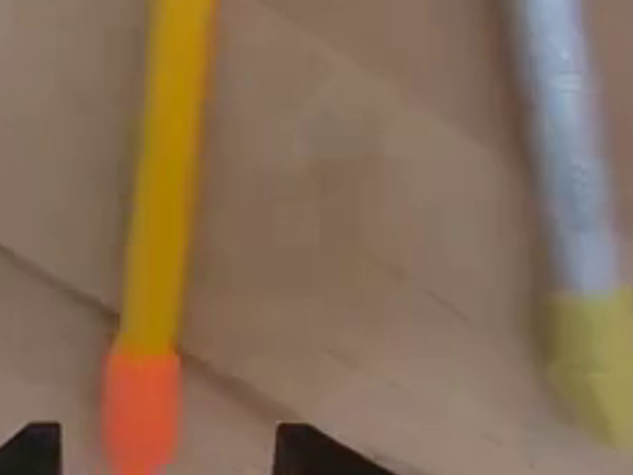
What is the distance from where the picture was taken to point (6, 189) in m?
0.118

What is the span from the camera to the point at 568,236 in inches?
5.25

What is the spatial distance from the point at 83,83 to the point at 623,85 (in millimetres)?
72

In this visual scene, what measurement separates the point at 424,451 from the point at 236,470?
0.093ft

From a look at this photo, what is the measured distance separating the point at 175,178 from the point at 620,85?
0.061m

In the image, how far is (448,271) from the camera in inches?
5.26

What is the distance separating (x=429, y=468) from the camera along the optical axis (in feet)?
0.458

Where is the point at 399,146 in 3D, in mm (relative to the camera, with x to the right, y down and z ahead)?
(10, -12, 128)

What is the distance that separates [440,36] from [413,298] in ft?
0.118

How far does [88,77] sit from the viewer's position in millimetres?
117

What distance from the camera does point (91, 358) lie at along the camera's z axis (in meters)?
0.125

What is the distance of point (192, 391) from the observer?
129 mm

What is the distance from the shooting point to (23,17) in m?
0.114

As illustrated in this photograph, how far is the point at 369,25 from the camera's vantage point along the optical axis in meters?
0.124

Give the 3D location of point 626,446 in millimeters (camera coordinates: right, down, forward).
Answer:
(45, 32, 145)

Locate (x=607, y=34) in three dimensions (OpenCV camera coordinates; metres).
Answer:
(0.037, -0.026, 0.131)

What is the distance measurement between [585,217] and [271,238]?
4.2 cm

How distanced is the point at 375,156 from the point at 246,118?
18 mm
